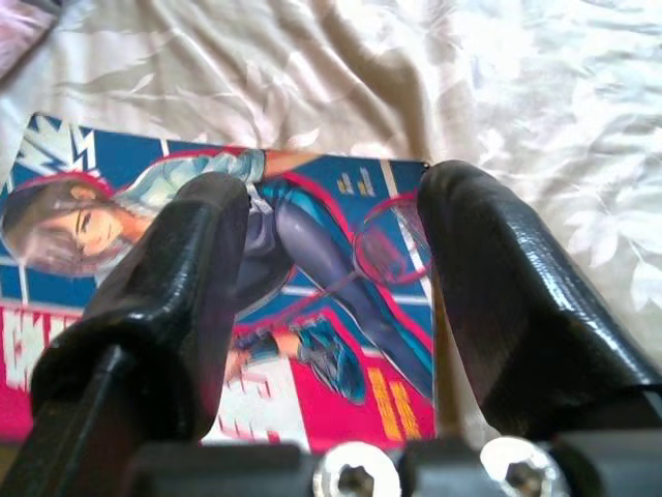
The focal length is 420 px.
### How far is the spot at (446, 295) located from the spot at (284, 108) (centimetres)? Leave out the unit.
19.6

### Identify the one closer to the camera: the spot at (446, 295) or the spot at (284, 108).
spot at (446, 295)

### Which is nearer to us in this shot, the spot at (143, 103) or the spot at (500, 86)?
spot at (143, 103)

